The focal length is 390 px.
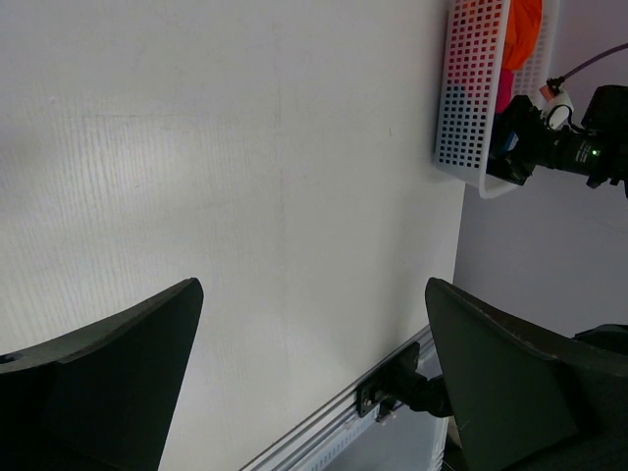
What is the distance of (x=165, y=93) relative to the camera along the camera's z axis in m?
0.320

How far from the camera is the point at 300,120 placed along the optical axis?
431mm

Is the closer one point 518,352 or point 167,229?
point 518,352

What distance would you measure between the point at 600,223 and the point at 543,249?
0.372 ft

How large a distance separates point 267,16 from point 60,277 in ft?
0.981

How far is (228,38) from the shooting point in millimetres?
348

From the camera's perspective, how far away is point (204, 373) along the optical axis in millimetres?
419

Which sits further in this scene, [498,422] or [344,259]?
[344,259]

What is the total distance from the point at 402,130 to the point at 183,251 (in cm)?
37.9

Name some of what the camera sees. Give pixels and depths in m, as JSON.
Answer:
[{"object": "basket", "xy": [471, 88], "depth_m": 0.587}]

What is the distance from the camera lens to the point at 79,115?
281 mm

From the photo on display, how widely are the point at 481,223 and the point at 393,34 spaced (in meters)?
0.516

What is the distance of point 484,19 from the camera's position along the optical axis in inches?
21.89

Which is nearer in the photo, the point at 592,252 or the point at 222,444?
the point at 222,444

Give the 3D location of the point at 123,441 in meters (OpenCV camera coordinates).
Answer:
(-0.046, 0.047, 0.090)

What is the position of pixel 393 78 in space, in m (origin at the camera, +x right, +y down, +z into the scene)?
(0.109, -0.228, 0.535)

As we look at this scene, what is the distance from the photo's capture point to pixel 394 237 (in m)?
0.633

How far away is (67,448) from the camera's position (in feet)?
0.234
